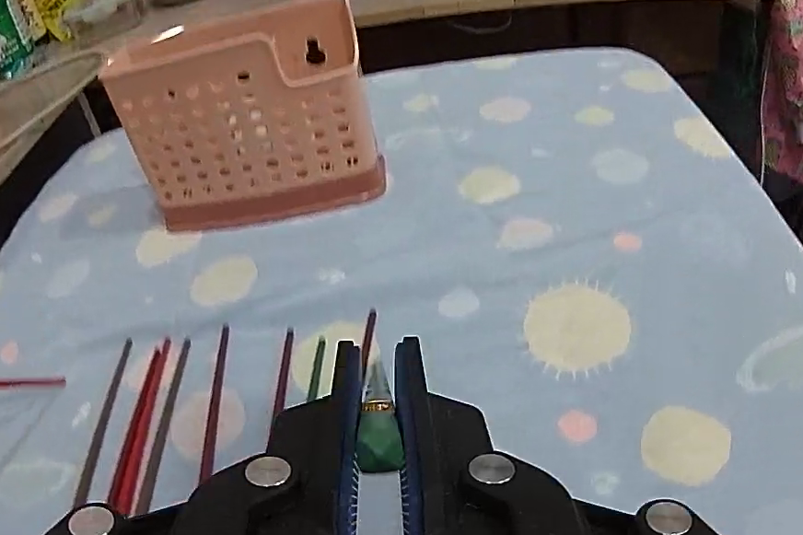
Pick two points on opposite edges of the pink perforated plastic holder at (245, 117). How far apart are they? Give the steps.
Physical size ≈ 15.9 cm
Edges: (220, 20), (266, 220)
Size in pixels = √((266 − 220)² + (220 − 20)²) = 205 px
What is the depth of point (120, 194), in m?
0.513
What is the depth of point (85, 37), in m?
0.835
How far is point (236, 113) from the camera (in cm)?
38.4
